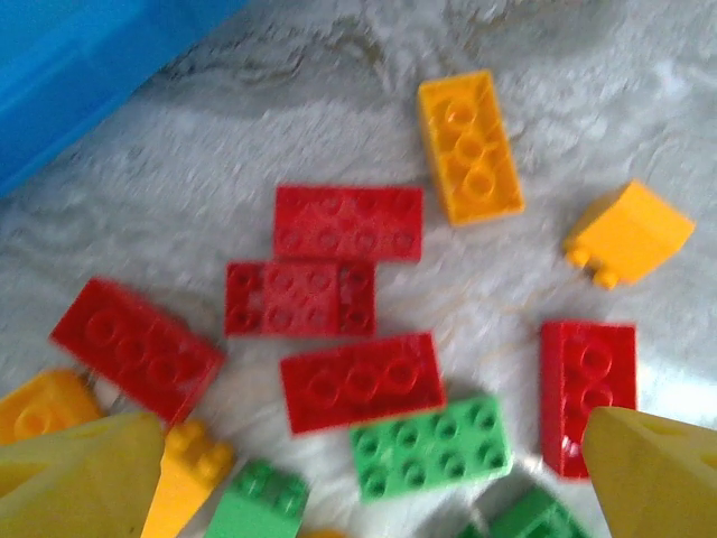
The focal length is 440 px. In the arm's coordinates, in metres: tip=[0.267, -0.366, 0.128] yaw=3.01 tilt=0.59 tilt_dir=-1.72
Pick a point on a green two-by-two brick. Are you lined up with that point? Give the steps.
Green two-by-two brick: at (536, 516)
Where the gripper would land: (367, 387)
Gap right in the image ≈ 0.068 m
Gap up in the image ≈ -0.051 m
Image right, in the arm's axes = (cos(yaw), sin(yaw)) = (cos(3.01), sin(3.01)) = (-0.991, 0.131)
Image up, in the arm's axes = (-sin(yaw), cos(yaw)) = (-0.131, -0.991)
Move = gap right × image right + gap up × image up = 0.068 × (-0.991, 0.131) + (-0.051) × (-0.131, -0.991) = (-0.061, 0.059) m
New position = tip + move = (0.267, -0.366) + (-0.061, 0.059) = (0.206, -0.307) m
Distance to move = √((-0.061)² + 0.059²) = 0.085 m
Lined up (within 0.02 m)? 0.085 ≥ 0.02, so no
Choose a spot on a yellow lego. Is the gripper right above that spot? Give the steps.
Yellow lego: at (629, 232)
Where the gripper would land: (367, 387)
Gap right in the image ≈ 0.107 m
Gap up in the image ≈ 0.063 m
Image right, in the arm's axes = (cos(yaw), sin(yaw)) = (cos(3.01), sin(3.01)) = (-0.991, 0.131)
Image up, in the arm's axes = (-sin(yaw), cos(yaw)) = (-0.131, -0.991)
Move = gap right × image right + gap up × image up = 0.107 × (-0.991, 0.131) + 0.063 × (-0.131, -0.991) = (-0.114, -0.048) m
New position = tip + move = (0.267, -0.366) + (-0.114, -0.048) = (0.153, -0.414) m
Distance to move = √((-0.114)² + (-0.048)²) = 0.124 m
Lined up (within 0.02 m)? 0.124 ≥ 0.02, so no
